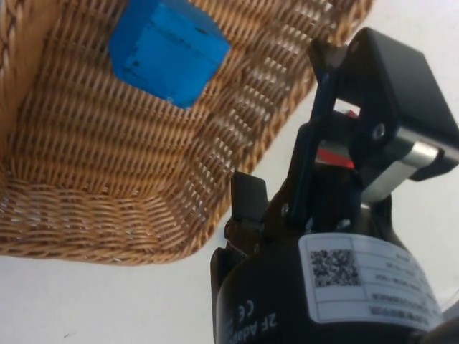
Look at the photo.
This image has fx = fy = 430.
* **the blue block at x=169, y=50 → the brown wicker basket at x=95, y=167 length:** 13.6 centimetres
